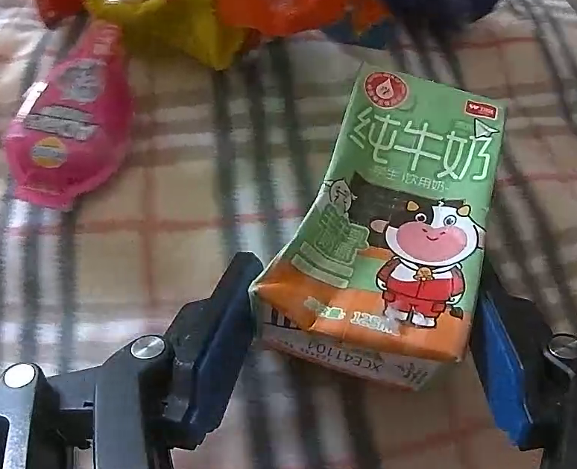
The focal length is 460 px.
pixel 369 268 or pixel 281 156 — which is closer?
pixel 369 268

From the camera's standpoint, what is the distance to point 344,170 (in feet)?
0.379

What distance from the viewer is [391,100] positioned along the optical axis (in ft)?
0.408

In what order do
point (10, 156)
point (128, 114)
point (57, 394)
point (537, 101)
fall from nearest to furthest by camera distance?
point (57, 394) < point (10, 156) < point (128, 114) < point (537, 101)

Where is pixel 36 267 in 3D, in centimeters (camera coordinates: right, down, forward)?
(-7.9, 1.4, 13.0)

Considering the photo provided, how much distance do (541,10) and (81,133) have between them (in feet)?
0.790

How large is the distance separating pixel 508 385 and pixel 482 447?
0.173 feet

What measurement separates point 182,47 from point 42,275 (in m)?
0.094

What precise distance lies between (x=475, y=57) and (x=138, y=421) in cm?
19.7

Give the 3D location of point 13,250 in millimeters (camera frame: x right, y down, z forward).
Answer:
(-89, 9, 131)

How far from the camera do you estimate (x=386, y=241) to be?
105mm

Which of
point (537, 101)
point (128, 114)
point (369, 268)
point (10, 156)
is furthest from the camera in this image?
point (537, 101)

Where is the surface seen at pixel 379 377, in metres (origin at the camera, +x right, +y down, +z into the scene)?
(0.021, 0.035, 0.106)

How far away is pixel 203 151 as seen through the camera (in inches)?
6.04

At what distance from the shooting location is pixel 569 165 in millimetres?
165

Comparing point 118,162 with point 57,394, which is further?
point 118,162

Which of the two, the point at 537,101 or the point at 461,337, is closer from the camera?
the point at 461,337

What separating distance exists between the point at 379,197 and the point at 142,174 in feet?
0.263

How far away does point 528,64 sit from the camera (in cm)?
18.6

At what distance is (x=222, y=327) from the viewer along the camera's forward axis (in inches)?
3.60

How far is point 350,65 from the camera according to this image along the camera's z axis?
0.174m

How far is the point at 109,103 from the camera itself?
0.145m

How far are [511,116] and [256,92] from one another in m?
0.108
